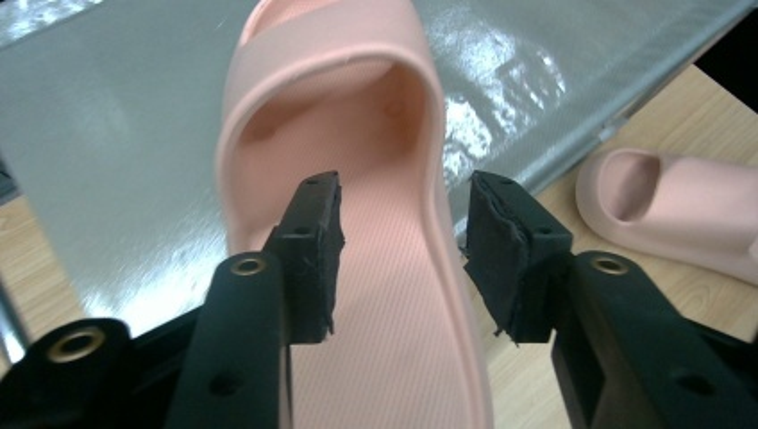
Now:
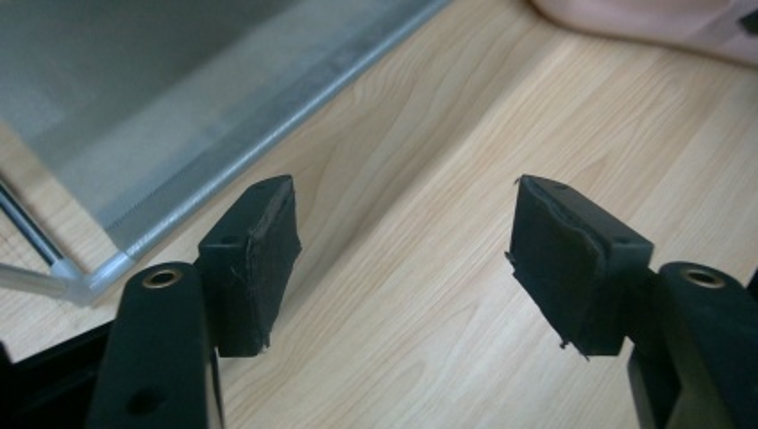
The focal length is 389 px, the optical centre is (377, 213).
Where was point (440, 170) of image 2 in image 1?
[493, 362]
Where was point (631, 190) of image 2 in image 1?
hidden
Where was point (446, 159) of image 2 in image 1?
[498, 353]
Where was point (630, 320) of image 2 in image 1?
on the gripper
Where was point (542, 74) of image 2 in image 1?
hidden
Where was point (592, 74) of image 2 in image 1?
hidden
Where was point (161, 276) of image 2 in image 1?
on the gripper
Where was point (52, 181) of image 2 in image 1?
hidden
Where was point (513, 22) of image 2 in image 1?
hidden
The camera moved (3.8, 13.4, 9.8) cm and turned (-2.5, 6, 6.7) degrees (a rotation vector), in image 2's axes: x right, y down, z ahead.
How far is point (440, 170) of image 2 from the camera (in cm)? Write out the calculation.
Match in image 1: (493, 362)
Lens distortion: small
Without the rotation = (493, 362) rotated by (2.5, -6, -6.7) degrees = (463, 328)
Shift in y = 328 - 170 = 158 px
Pixels from centre = 328 - 213 = 115 px
Depth = (focal length × move down - pixels from centre × move ahead) / shift = (389 × 13.4 - 115 × 9.8) / 158 = (5212.6 - 1127) / 158 = 4085.6 / 158 = 25.9 cm
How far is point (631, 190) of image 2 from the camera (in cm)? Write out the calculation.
Match in image 1: hidden, so can't triangulate
Depth by eye ≈ 26.7 cm
